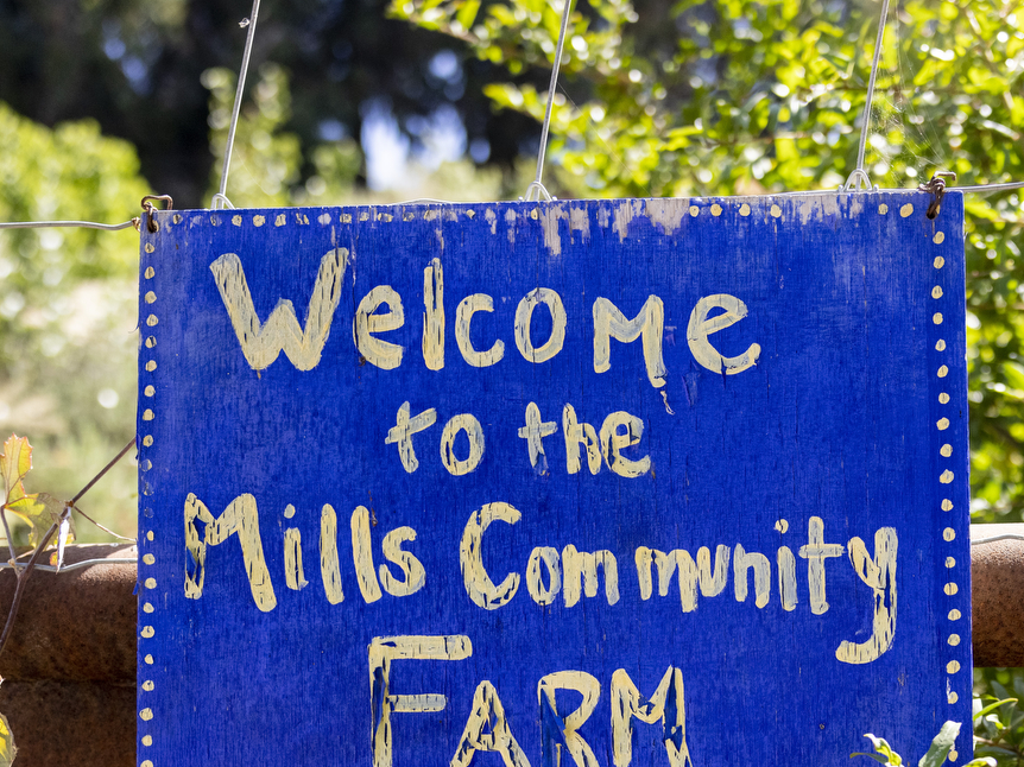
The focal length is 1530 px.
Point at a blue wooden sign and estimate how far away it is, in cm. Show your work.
Pixel: (550, 505)
Endpoints: (144, 531), (962, 485)
Apparent span = sqrt((962 - 144)**2 + (531 - 485)**2) = 819 px
Actual span ~ 40.2 cm
Distance from the camera = focal length * actual span / apparent span = 1530 * 40.2 / 819 = 75.1 cm
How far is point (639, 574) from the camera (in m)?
0.74
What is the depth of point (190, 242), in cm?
76.7
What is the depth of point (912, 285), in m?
0.74
